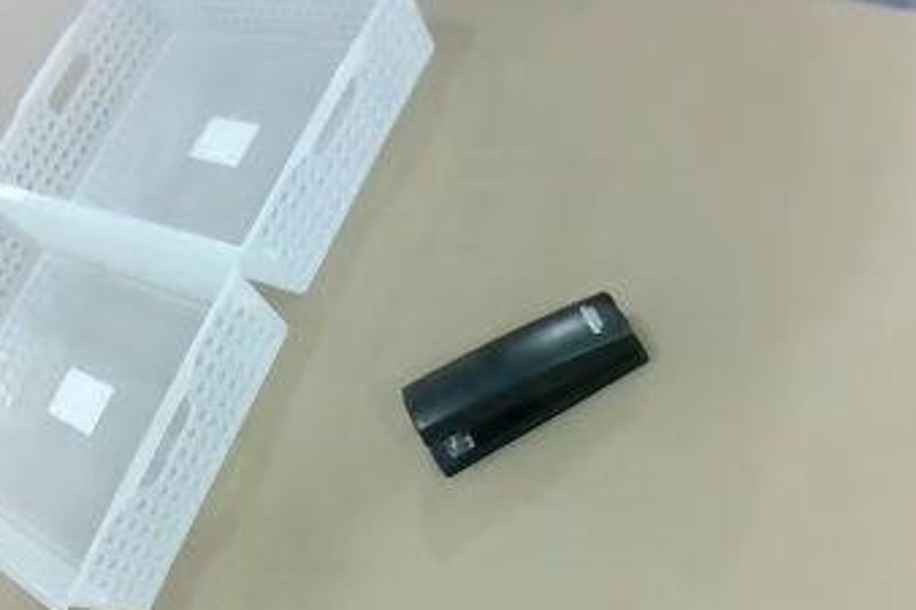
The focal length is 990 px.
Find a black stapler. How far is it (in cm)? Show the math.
Location: (527, 383)
Edge pixels: (421, 435), (626, 318)
Size in pixels = √((626 - 421)² + (435 - 318)²) = 236 px
True size ≈ 11.1 cm
Distance = focal length × true size / size in pixels = 990 × 11.1 / 236 = 46.6 cm
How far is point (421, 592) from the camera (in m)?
0.483
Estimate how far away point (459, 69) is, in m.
0.602
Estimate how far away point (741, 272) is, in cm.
46.5
